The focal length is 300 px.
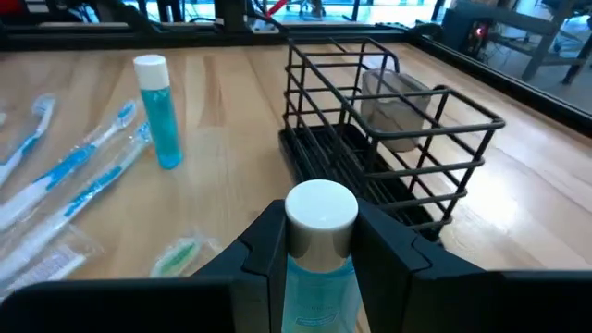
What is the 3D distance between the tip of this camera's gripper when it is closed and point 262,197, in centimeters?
13.8

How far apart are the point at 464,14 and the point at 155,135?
11.005 feet

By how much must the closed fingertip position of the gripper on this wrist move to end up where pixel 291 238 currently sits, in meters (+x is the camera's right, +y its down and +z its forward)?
(-0.011, 0.004, -0.016)

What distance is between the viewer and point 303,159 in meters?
0.25

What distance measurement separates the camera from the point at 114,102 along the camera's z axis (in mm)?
353

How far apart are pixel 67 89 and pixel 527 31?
3481 millimetres

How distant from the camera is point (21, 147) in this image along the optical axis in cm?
26.3

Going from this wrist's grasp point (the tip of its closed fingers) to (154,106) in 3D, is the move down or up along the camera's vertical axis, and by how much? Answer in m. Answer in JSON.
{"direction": "up", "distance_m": 0.062}

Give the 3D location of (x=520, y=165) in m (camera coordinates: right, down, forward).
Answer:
(0.226, 0.002, 0.298)

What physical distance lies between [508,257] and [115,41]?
586 mm

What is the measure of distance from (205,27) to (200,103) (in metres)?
0.25

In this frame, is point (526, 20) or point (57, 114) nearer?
point (57, 114)

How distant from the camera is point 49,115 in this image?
12.22 inches

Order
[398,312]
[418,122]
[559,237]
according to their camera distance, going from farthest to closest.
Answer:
[559,237], [418,122], [398,312]

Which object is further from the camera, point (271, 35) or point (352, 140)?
point (271, 35)

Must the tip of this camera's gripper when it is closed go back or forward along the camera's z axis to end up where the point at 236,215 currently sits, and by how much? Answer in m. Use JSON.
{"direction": "forward", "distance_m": 0.116}

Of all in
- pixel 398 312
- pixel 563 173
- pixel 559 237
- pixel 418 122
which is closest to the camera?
pixel 398 312

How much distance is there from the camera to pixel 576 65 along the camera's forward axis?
107.98 inches

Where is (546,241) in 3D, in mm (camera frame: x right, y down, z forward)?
(186, 58, 221)

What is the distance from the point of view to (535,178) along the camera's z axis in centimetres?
28.3

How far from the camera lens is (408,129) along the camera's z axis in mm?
207

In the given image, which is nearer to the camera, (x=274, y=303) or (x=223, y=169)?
(x=274, y=303)

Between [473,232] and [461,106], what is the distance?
23.4 centimetres

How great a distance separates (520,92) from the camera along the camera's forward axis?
0.42 m

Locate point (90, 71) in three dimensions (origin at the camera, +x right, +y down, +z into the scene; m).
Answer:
(-0.285, -0.128, 0.418)

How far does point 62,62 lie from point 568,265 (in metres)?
0.62

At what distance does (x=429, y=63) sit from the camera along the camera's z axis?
0.53 metres
